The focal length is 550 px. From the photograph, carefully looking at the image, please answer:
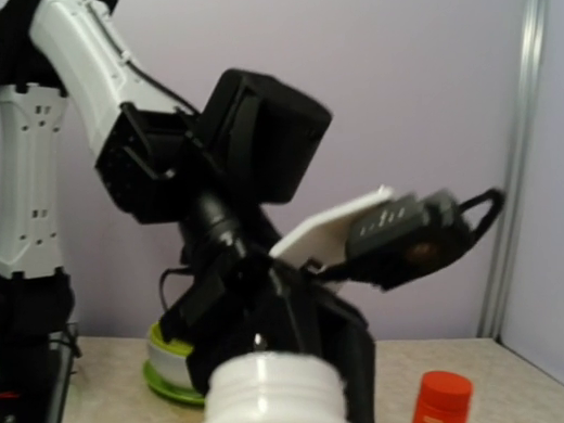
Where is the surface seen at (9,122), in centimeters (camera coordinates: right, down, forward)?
(-26.7, -8.8, 50.4)

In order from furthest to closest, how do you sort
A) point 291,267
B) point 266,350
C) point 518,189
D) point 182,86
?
point 518,189
point 182,86
point 291,267
point 266,350

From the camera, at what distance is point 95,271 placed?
2.646 feet

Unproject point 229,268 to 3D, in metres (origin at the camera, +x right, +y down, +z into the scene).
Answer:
(-0.024, 0.026, 0.247)

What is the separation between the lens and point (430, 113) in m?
0.915

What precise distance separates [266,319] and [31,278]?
379 millimetres

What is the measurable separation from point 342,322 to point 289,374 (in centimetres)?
18.4

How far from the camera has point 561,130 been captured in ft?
2.872

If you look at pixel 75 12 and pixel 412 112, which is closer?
pixel 75 12

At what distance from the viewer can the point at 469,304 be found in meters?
1.008

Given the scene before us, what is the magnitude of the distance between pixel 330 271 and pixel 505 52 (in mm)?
828

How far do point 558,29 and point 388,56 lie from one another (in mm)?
316

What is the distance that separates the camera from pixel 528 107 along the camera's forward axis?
3.099 ft

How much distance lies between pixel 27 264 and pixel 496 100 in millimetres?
808

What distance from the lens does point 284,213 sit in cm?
87.5

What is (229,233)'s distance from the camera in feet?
0.989

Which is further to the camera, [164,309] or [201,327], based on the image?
[164,309]

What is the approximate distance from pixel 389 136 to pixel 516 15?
340mm

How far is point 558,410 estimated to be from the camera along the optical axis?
68.7 centimetres

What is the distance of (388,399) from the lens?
686mm

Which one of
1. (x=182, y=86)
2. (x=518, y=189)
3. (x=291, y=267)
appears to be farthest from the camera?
(x=518, y=189)

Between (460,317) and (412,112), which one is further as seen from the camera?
(460,317)

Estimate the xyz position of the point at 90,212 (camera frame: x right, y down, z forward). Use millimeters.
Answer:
(-282, 0, 789)
